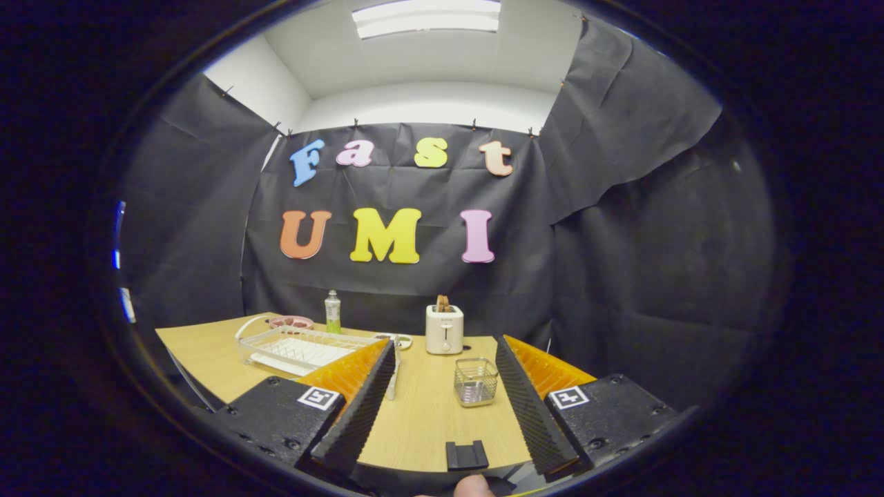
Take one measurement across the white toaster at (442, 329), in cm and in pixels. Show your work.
Real size ~ 12.2 cm
Edges: (425, 329), (463, 329)
Apparent size = 463 - 425 = 38 px
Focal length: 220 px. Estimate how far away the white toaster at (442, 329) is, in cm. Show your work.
Depth = focal length * real size / apparent size = 220 * 12.2 / 38 = 70.6 cm
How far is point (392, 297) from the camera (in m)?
1.029
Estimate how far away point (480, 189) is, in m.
1.203
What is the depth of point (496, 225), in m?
1.147
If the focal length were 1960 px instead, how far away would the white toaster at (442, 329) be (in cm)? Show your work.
Depth = focal length * real size / apparent size = 1960 * 12.2 / 38 = 629.3 cm
